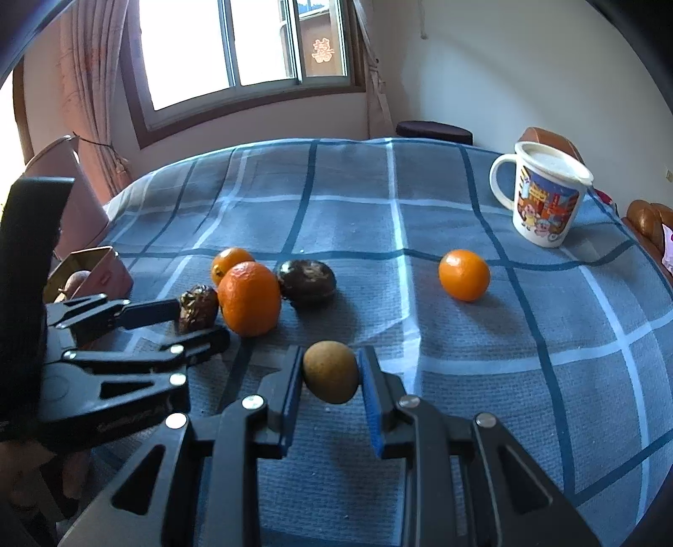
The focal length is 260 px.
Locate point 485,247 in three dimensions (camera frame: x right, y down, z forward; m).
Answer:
(0.153, -0.040, 0.215)

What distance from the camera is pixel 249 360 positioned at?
15.3cm

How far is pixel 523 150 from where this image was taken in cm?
18.5

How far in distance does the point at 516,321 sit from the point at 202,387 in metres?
0.22

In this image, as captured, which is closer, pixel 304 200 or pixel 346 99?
pixel 304 200

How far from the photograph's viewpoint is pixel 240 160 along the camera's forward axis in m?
0.33

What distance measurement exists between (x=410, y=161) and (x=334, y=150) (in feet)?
0.33

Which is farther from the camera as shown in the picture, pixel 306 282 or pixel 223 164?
pixel 223 164

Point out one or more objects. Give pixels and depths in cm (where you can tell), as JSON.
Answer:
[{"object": "lone small orange", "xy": [464, 274], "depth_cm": 15.9}, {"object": "printed mug", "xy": [547, 202]}, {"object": "small tan-green fruit", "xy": [330, 378], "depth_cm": 10.2}, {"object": "pink kettle", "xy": [74, 198]}]

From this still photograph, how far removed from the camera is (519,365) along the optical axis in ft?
0.42

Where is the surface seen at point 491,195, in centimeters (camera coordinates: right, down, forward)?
(20.8, -11.8, 26.4)

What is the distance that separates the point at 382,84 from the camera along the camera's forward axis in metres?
1.71

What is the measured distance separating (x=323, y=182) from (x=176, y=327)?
0.24 m

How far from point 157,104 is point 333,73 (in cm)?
146.5

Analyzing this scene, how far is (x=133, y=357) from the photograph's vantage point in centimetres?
9.5

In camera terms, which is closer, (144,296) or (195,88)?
(144,296)

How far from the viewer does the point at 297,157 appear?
319 mm

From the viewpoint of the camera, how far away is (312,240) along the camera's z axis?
9.48 inches
